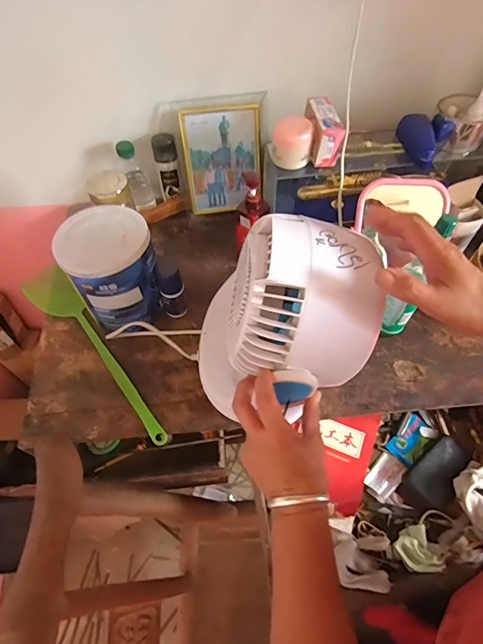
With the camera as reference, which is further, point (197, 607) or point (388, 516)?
point (197, 607)

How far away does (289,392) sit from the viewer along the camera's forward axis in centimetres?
44.2

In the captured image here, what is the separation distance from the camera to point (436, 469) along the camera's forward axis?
630 mm

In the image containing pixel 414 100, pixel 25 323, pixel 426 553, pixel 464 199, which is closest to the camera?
pixel 426 553

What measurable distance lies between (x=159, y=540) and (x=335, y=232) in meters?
1.20

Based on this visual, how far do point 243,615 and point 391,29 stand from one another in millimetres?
1125

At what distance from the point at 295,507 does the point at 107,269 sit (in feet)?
1.22

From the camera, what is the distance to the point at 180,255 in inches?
29.79

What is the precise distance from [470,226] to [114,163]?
0.66m

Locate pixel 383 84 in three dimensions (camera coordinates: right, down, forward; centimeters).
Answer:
(27.2, -45.6, 72.8)

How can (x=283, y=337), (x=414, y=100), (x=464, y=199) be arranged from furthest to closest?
(x=414, y=100) → (x=464, y=199) → (x=283, y=337)

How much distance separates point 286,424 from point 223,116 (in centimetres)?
56.5

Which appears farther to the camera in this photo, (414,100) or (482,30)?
(414,100)

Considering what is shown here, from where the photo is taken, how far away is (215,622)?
0.76 meters

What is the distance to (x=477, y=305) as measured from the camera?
1.075ft

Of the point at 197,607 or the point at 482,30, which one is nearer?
the point at 482,30

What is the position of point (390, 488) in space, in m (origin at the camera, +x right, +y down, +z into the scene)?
(0.251, 0.280, 0.637)

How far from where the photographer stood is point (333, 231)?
40.4 cm

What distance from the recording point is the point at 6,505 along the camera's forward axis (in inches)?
44.16

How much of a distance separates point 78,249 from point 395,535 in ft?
2.11

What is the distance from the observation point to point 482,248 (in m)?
0.63

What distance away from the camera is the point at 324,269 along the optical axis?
37.1 centimetres

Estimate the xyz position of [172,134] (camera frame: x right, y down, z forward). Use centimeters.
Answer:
(-12.9, -34.8, 70.5)
